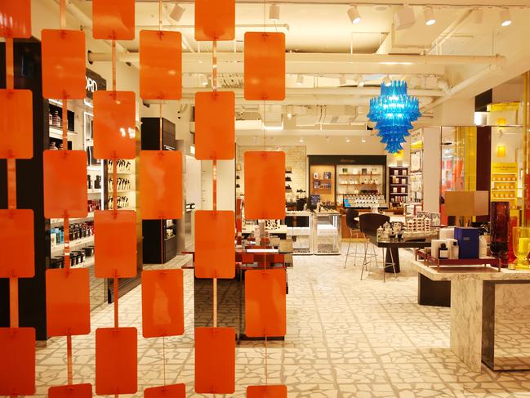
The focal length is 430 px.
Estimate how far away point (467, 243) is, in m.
3.465
